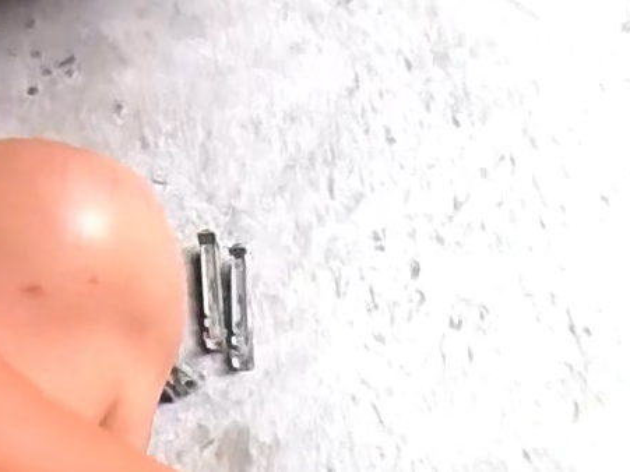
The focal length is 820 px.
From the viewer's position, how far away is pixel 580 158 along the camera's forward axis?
1.025 m

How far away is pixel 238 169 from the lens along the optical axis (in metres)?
1.041

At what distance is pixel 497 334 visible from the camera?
35.24 inches

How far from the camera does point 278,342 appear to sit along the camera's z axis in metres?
0.883

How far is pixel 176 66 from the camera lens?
113.1cm

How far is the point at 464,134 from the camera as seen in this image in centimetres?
108.9

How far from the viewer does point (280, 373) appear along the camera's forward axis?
2.817 feet

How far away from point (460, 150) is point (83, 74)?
1.693ft

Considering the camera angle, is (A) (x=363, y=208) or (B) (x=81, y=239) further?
(A) (x=363, y=208)

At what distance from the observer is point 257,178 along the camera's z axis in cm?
103.4

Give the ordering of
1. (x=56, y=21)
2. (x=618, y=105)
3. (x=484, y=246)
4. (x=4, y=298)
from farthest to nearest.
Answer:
(x=56, y=21) > (x=618, y=105) > (x=484, y=246) > (x=4, y=298)

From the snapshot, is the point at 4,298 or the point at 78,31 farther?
the point at 78,31

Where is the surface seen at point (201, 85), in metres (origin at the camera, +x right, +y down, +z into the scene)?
(-0.150, -0.199, 1.092)

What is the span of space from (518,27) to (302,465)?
762 millimetres

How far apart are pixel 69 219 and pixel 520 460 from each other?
0.585 meters

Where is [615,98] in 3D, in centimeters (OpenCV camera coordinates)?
(41.4, -18.9, 112.1)

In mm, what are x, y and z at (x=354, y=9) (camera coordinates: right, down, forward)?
(57, -332, 1203)

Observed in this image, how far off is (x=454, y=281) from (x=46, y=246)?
25.31 inches

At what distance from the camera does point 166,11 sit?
123.2 cm

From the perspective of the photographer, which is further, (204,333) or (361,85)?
(361,85)

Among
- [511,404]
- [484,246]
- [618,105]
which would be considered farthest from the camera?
[618,105]

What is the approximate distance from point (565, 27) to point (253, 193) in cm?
56.9

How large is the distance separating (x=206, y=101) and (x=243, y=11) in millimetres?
211
